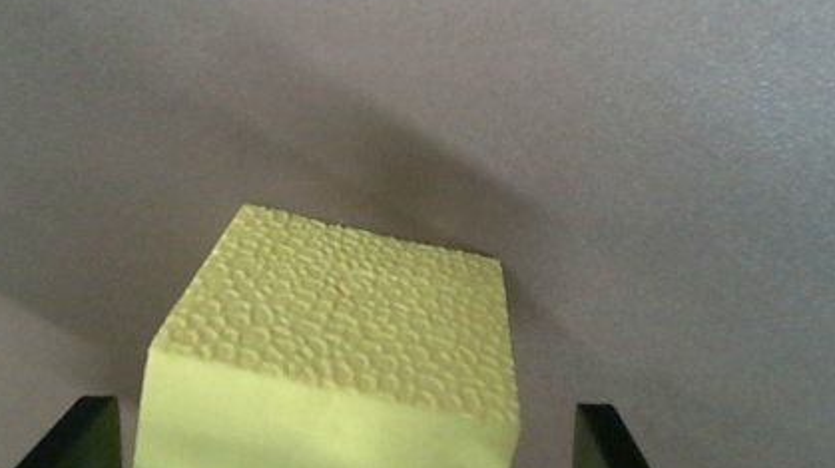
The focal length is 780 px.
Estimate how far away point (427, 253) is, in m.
0.171
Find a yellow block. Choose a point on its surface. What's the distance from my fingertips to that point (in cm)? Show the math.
Where the fingertips would meet: pixel (348, 441), depth ~ 16.4 cm
Yellow block: pixel (331, 411), depth ~ 12.0 cm
Forward = object depth - fingertip depth = 12.0 - 16.4 = -4.4 cm
Right of the fingertips ~ 0.0 cm
Down from the fingertips ~ -2.2 cm
Straight-line distance = sqrt(forward**2 + right**2 + down**2) = sqrt((-4.4)**2 + 0.0**2 + (-2.2)**2) = 4.9 cm
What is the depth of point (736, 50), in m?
0.157
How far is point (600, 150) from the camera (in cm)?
16.6
